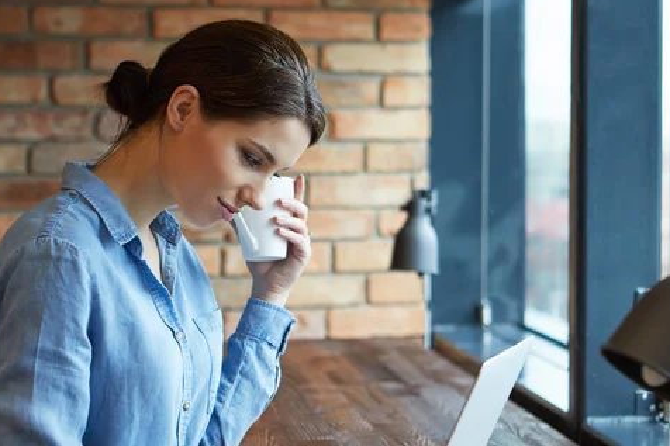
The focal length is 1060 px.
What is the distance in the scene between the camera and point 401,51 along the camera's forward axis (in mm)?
2961

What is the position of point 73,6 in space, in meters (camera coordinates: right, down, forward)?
(-0.68, -0.57, 2.79)

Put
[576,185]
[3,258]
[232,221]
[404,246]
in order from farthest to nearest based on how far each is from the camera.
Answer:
[404,246]
[576,185]
[232,221]
[3,258]

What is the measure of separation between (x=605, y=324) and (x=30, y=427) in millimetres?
1249

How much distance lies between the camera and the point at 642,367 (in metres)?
1.14

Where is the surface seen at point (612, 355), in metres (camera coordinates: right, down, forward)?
(0.30, 0.14, 1.14)

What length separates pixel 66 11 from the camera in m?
2.79

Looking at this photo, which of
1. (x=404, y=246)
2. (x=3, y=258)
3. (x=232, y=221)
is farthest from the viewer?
(x=404, y=246)

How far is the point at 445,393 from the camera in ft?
7.61

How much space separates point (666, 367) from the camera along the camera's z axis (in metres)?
0.98

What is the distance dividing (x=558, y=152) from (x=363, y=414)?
3.34 ft

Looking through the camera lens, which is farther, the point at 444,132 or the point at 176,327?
the point at 444,132

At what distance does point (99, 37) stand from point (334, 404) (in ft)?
3.98

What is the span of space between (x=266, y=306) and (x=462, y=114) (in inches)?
59.0

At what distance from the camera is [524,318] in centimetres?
307

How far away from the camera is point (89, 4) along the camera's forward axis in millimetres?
2796

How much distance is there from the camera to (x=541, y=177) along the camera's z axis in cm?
291

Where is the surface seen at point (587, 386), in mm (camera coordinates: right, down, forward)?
(502, 324, 2091)

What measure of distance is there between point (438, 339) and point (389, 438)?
1078mm

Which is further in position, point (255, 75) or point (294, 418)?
point (294, 418)

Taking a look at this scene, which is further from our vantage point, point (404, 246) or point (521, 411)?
point (404, 246)

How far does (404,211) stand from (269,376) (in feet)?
4.00

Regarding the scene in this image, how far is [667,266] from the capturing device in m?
2.11
